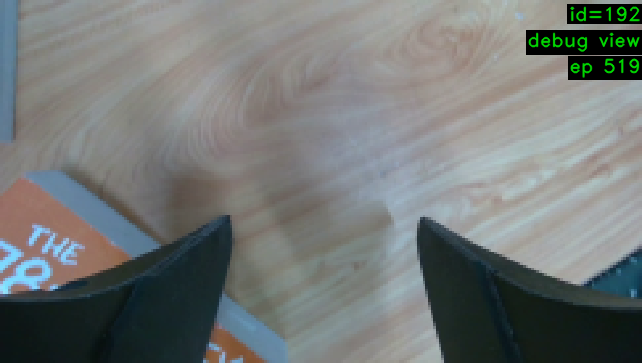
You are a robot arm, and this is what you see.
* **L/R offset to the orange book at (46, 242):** 10.1 centimeters to the left
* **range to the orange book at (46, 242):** 11.8 centimeters
